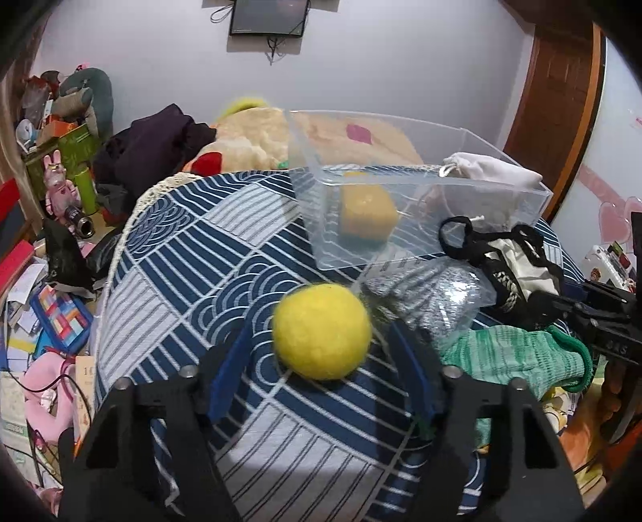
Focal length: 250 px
To get the white pouch at (494,171) sharp after focusing on the yellow felt ball at (321,331), would the focus have to move farther out? Answer: yes
To approach the white pouch at (494,171), should a gripper at the image's centre head left or right in the picture? Answer: right
In Hebrew reading order, which of the yellow felt ball at (321,331) or the white pouch at (494,171) would be read first? Answer: the white pouch
If this image loads line by line from the bottom up, which of the yellow sponge at (367,213) or the yellow felt ball at (321,331) appears on screen first? Answer: the yellow felt ball
To make the white pouch at (494,171) as far from the camera as the yellow felt ball at (321,331), which way would the white pouch at (494,171) need to move, toward the camera or away from the camera? Answer: toward the camera
